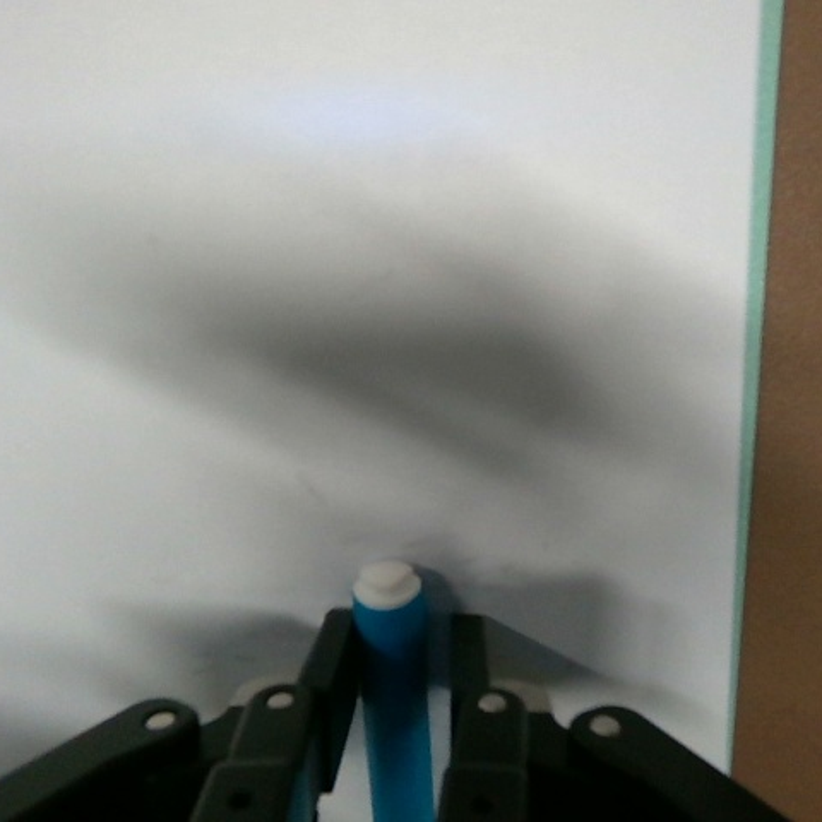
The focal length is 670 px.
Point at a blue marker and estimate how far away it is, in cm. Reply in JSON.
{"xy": [389, 603], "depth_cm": 14.3}
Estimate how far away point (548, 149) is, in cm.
13.4
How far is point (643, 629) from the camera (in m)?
0.16
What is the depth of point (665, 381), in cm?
14.4
